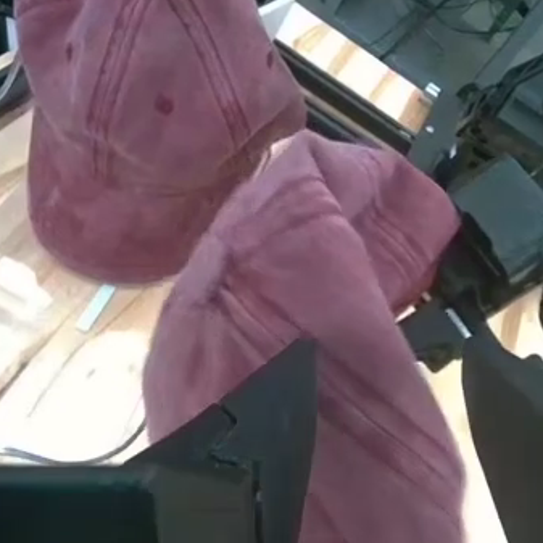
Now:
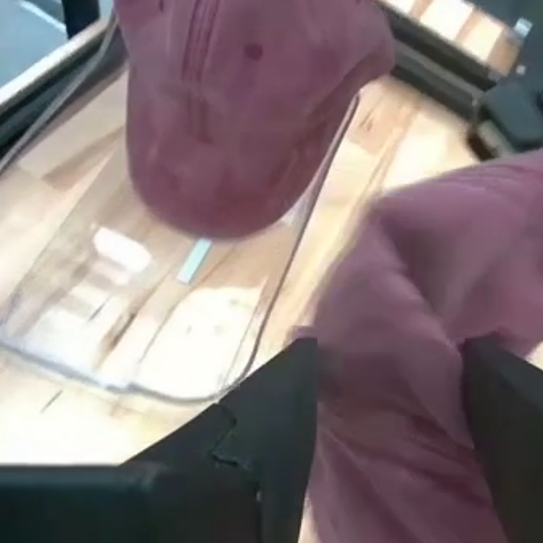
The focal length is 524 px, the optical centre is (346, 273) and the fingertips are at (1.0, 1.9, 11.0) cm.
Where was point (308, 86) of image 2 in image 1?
[217, 141]
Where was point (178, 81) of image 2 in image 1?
[83, 129]
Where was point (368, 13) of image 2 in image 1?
[279, 77]
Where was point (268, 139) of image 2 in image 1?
[177, 189]
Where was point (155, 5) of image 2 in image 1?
[62, 53]
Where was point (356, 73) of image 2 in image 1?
[266, 132]
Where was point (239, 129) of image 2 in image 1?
[147, 178]
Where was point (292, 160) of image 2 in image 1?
[202, 209]
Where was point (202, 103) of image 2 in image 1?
[108, 151]
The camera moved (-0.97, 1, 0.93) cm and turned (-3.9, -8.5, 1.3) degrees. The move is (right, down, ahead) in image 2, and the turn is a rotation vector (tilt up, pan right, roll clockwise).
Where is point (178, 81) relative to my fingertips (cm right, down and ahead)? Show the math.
Match in image 1: (83, 129)
Lens distortion: small
Corrected for the turn = (83, 129) rotated by (3.9, 8.5, -1.3) degrees = (167, 105)
Shift in y = 105 - 81 = 24 px
Pixels from centre = 105 - 273 = -168 px
Depth = (focal length * move down - pixels from centre * move ahead) / shift = (524 * 1 - (-168) * 0.93) / 24 = (524 - (-156.24)) / 24 = 680.24 / 24 = 28.3 cm
Right of the camera = (x - centre x) * depth / focal length = (178 - 346) * 28.3 / 524 = -9.1 cm
Down from the camera = (y - centre y) * depth / focal length = (81 - 273) * 28.3 / 524 = -10.4 cm
Offset = (right, down, depth) - fingertips = (-9.1, -10.4, 28.3) - (1.0, 1.9, 11.0) = (-10.1, -12.3, 17.3) cm
Between the fingers? no
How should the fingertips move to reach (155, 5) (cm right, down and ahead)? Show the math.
Match in image 1: (62, 53)
Lens distortion: small
Corrected for the turn = (62, 53) rotated by (3.9, 8.5, -1.3) degrees = (144, 32)
Shift in y = 32 - 5 = 27 px
Pixels from centre = 32 - 273 = -241 px
Depth = (focal length * move down - pixels from centre * move ahead) / shift = (524 * 1 - (-241) * 0.93) / 27 = (524 - (-224.13)) / 27 = 748.13 / 27 = 27.7 cm
Right of the camera ≈ -10.2 cm
Down from the camera ≈ -14.3 cm
Offset = (right, down, depth) - fingertips = (-10.2, -14.3, 27.7) - (1.0, 1.9, 11.0) = (-11.2, -16.2, 16.7) cm
Between the fingers? no
